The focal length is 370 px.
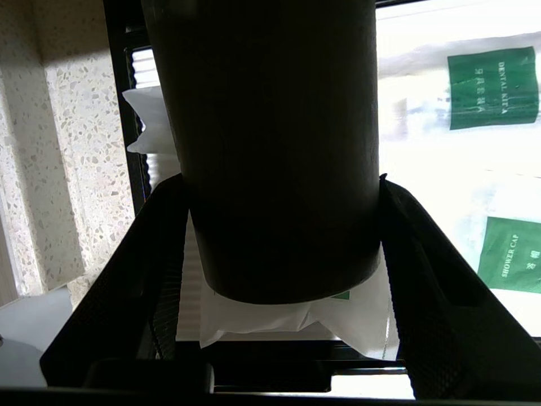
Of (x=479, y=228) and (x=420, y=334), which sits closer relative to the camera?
(x=420, y=334)

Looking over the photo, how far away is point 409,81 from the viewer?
15.5 centimetres

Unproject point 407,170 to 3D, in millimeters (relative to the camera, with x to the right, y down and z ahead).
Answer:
(59, -14, 160)

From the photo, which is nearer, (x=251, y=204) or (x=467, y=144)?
(x=251, y=204)

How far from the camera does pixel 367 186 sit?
101 millimetres

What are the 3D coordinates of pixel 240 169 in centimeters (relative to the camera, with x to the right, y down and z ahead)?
(-0.8, -0.8, 9.1)

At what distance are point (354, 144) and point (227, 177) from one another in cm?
3.4

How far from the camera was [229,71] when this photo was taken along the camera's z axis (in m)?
0.084

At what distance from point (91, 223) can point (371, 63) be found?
0.225 meters

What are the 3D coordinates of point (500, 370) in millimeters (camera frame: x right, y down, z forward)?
(39, 29, 64)

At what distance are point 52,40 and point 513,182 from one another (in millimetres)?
277

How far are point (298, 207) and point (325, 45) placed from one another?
0.126 feet

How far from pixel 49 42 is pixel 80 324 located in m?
0.240

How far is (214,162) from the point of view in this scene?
0.093m

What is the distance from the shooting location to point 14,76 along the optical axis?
213 mm

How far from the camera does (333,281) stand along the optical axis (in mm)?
100

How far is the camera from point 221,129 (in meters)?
0.089

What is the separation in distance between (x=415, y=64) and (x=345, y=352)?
0.133 metres

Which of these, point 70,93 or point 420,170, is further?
point 70,93

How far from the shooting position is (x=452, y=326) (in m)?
0.072

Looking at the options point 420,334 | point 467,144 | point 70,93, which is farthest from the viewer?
point 70,93

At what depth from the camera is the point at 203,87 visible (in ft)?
0.288

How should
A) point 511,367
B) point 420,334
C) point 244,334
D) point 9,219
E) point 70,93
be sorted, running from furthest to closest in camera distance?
point 70,93 → point 9,219 → point 244,334 → point 420,334 → point 511,367
